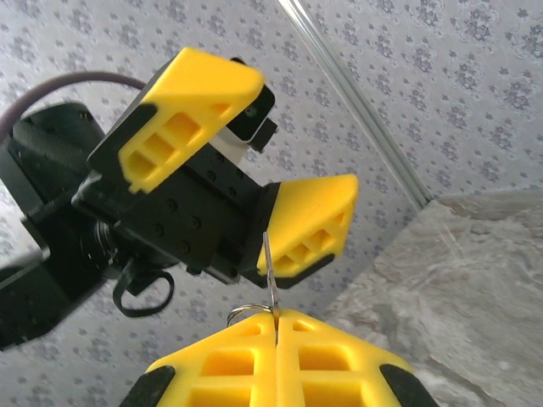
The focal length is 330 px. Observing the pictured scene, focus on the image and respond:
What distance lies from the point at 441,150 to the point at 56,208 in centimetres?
73.2

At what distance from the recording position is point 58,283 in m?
0.219

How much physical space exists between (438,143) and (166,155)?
2.378ft

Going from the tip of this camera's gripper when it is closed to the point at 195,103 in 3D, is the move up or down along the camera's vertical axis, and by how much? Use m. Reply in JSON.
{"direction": "up", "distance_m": 0.070}

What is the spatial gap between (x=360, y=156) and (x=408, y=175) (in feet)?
0.439

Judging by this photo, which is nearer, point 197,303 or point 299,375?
point 299,375

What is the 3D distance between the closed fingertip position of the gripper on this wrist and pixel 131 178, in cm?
8.2

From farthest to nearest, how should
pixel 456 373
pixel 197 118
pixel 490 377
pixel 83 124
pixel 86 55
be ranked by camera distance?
pixel 86 55 > pixel 456 373 > pixel 490 377 > pixel 83 124 > pixel 197 118

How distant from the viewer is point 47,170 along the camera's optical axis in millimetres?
209

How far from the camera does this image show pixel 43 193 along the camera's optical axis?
216mm

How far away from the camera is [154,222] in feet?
0.515

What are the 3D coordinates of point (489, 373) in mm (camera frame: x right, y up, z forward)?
(236, -185, 358)

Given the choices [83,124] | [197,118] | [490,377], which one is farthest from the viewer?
[490,377]

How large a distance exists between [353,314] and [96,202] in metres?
0.558

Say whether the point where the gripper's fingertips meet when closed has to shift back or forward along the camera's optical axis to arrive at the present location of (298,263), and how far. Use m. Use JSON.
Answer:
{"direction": "forward", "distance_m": 0.071}

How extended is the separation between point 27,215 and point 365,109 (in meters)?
0.742

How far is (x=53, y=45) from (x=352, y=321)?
0.752 m

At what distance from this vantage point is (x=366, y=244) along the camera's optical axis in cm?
80.6

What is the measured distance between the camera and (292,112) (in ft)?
2.515

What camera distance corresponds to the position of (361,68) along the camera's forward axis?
75.5 centimetres

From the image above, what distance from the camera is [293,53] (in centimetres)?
77.7

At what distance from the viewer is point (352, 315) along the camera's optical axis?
0.606 meters

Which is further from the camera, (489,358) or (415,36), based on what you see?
(415,36)

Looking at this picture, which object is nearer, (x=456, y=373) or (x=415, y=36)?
(x=456, y=373)

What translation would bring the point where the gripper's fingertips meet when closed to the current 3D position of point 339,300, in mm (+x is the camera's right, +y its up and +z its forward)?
(137, -163, 585)

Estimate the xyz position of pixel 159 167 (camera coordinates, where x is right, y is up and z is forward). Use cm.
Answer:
(-4.4, 1.4, 12.9)

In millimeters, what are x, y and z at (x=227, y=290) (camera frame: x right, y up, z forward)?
(-92, -178, 682)
